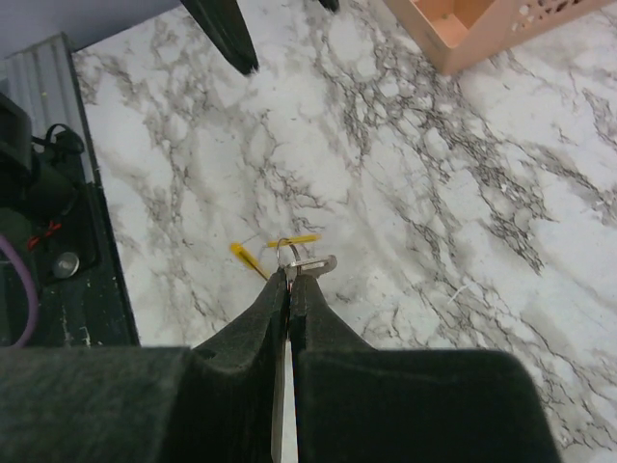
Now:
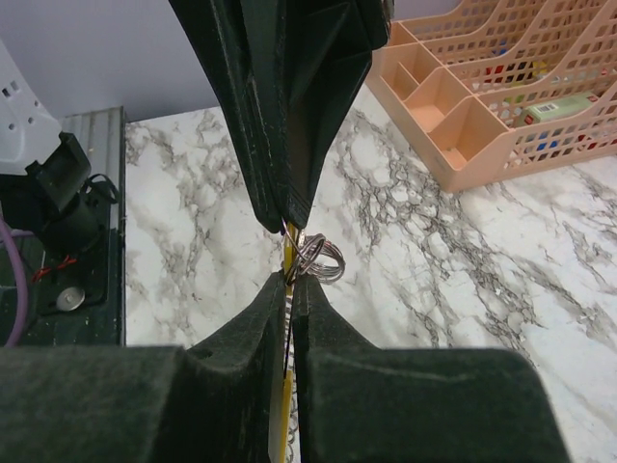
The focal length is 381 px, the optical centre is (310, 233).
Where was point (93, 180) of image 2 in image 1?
[54, 132]
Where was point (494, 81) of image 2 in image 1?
out of view
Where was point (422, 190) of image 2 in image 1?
[415, 77]
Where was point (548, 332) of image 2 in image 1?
[558, 225]
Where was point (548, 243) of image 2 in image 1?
[563, 120]
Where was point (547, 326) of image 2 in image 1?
[558, 219]
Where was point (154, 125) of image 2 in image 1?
[104, 50]
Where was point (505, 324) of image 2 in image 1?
[512, 223]
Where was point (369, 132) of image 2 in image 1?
[348, 12]
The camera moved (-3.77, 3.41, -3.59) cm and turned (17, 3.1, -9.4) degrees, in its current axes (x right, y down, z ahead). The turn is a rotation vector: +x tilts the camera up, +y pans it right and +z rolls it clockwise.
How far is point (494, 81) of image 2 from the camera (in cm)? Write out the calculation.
Same point in image 1: out of view, so can't triangulate
Depth by eye ~ 64.5 cm
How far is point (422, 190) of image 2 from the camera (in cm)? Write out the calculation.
Same point in image 1: (415, 77)
Lens distortion: small
With the camera's turn undone = (415, 77) rotated by (-17, -3.1, 9.4) degrees = (400, 214)
Parallax in y = 214 - 190 = 24 px
Pixels from centre = 214 - 233 = -19 px
Depth = (focal length * move down - pixels from centre * move ahead) / parallax = (381 * 3.41 - (-19) * (-3.59)) / 24 = (1299.21 - 68.21) / 24 = 1231 / 24 = 51.3 cm
